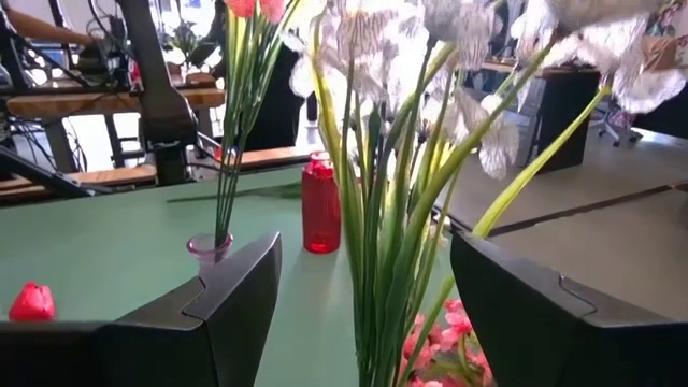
The spot at pixel <152, 256> appears at a camera distance of 45.7 cm.
Of the spot at pixel <33, 108> and the spot at pixel <243, 44>, the one with the larger depth is the spot at pixel <33, 108>.
The estimated distance from the spot at pixel <106, 197> to the spot at pixel <152, 256> is 22.5 cm.
Along the camera's viewing axis, the spot at pixel <106, 197> is 60.0 cm out.
